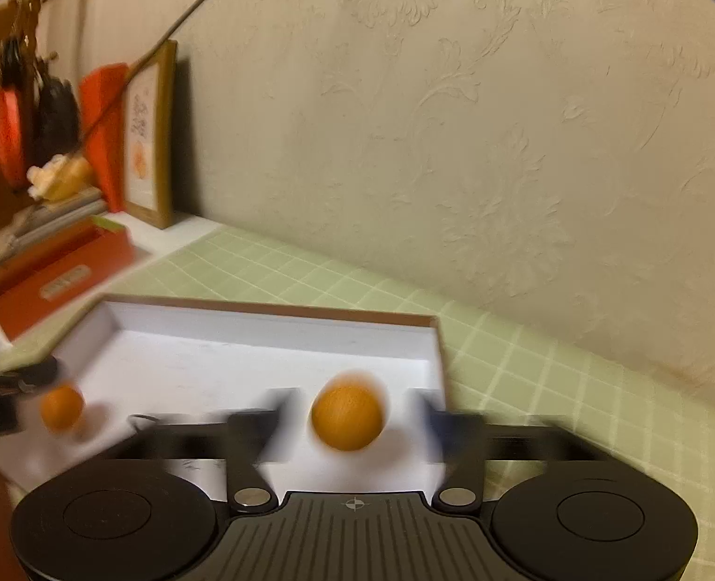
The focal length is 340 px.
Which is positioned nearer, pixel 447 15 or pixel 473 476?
pixel 473 476

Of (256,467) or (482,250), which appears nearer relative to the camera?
(256,467)

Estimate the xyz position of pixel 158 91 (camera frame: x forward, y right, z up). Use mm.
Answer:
(454, -330, 343)

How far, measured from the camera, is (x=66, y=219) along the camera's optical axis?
0.593 m

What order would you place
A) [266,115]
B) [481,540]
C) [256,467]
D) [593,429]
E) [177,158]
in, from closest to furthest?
1. [481,540]
2. [256,467]
3. [593,429]
4. [266,115]
5. [177,158]

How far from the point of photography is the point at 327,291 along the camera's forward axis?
36.1 centimetres

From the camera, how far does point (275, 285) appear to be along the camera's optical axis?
37.2 cm

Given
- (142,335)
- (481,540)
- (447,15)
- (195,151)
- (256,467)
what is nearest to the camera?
(481,540)

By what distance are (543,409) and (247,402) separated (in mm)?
224

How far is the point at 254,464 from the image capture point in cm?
6.7

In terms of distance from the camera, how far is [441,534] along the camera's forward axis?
0.046 meters

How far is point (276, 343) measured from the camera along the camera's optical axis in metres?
0.286

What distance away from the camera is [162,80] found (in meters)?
0.440

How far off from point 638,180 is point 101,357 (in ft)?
1.680

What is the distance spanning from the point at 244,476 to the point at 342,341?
0.216m

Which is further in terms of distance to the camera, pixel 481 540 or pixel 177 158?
pixel 177 158

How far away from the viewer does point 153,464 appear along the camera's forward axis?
0.191 ft

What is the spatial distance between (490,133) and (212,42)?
0.443 m

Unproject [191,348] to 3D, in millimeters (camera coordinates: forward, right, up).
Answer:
(287, -148, -50)

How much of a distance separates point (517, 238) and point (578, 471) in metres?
0.287

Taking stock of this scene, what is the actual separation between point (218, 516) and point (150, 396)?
0.235 metres

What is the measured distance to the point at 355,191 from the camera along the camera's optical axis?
1.302ft

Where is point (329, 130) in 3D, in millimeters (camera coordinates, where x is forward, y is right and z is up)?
(379, -32, 186)
